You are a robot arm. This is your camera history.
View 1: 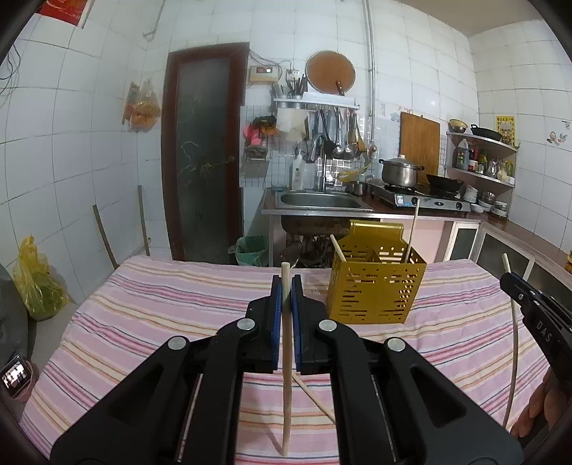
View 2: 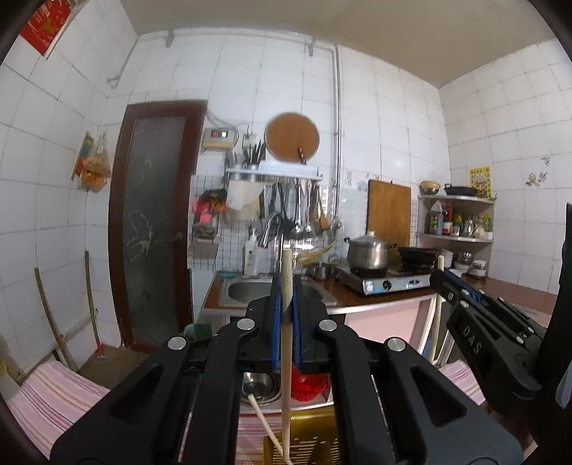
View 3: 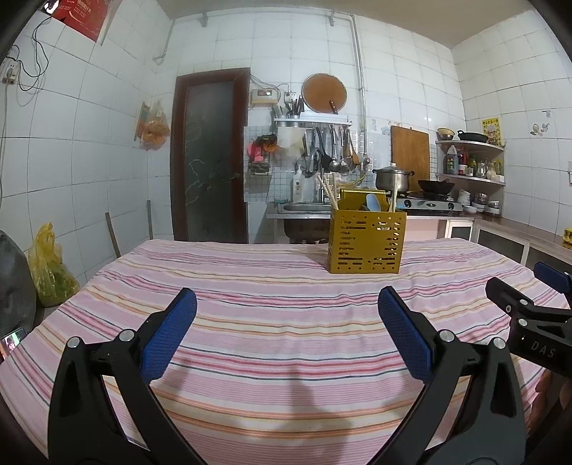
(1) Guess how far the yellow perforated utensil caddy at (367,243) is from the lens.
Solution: 16.3 in.
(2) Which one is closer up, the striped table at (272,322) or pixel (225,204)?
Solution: The striped table at (272,322).
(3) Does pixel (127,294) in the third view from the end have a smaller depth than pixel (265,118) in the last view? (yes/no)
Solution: Yes.
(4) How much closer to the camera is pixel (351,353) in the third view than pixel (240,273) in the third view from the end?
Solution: 10.9 in.
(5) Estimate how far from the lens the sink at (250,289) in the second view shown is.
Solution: 41.9 in.
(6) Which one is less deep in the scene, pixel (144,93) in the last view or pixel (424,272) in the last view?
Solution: Pixel (424,272) in the last view.
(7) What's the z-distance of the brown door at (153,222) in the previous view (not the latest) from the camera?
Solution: 49.8 in.
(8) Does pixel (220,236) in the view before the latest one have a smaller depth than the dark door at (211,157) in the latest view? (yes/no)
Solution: Yes.
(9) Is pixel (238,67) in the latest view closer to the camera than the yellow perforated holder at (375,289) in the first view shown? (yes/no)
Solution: No.
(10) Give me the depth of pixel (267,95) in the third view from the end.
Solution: 52.8 in.
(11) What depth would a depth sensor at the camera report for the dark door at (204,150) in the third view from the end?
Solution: 58.2 in.
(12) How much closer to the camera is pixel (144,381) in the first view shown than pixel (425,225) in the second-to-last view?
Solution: 62.3 in.
